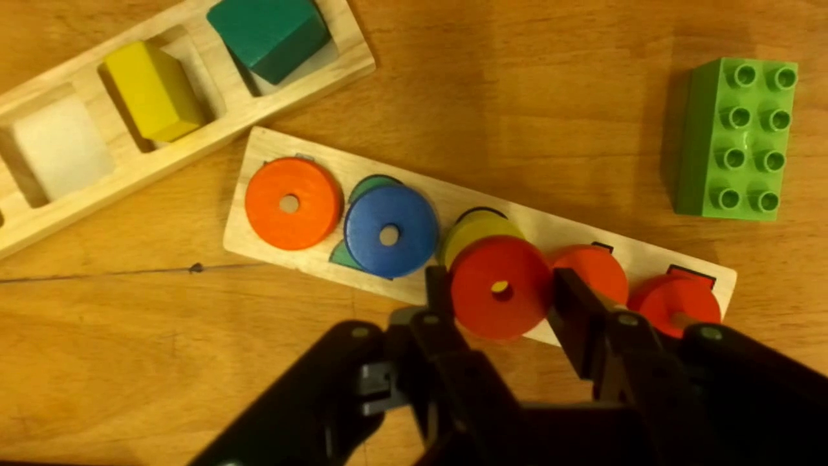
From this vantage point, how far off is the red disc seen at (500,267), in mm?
The camera is 158 millimeters from the red disc seen at (500,267).
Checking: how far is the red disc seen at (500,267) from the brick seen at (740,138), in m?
About 0.118 meters apart.
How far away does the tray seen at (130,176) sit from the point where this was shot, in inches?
I'd say 7.7 inches.
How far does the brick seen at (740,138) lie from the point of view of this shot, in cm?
Its depth is about 19.1 centimeters.
